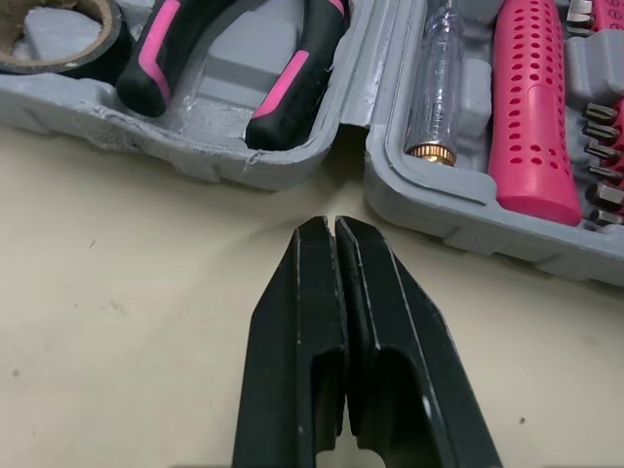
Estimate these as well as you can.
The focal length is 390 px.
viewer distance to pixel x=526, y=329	99 millimetres
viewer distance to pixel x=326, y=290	64 millimetres
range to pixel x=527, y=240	96 millimetres
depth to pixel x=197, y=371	96 millimetres
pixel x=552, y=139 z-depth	107 millimetres
